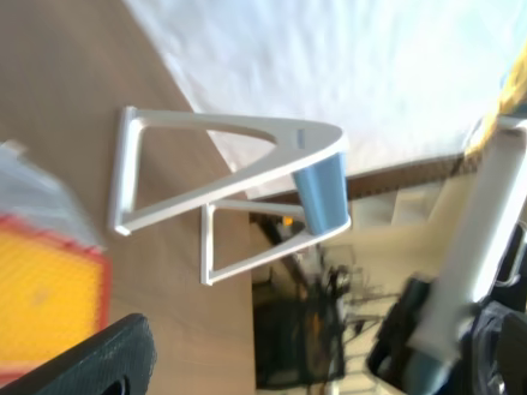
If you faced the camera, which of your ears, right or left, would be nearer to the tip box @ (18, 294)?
right

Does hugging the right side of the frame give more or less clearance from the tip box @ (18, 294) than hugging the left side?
more

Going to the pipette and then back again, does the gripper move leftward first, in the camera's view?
no

